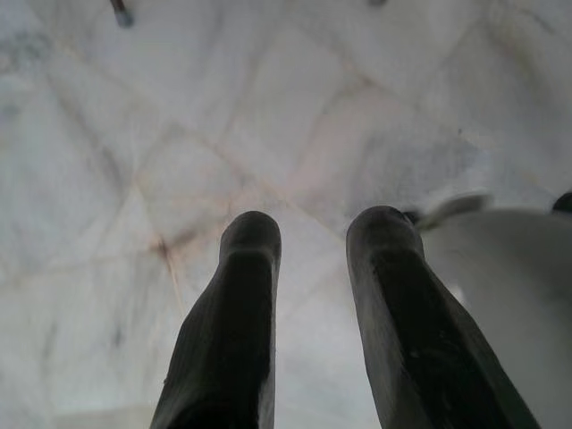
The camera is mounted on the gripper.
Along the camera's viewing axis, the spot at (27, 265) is 28.6 inches out.
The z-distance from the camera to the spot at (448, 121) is 21.7 inches.
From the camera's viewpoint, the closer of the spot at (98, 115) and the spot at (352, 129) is the spot at (352, 129).
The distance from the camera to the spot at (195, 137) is 24.7 inches.
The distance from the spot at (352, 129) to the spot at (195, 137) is 10.4 inches.
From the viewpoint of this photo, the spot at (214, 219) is 24.9 inches away.
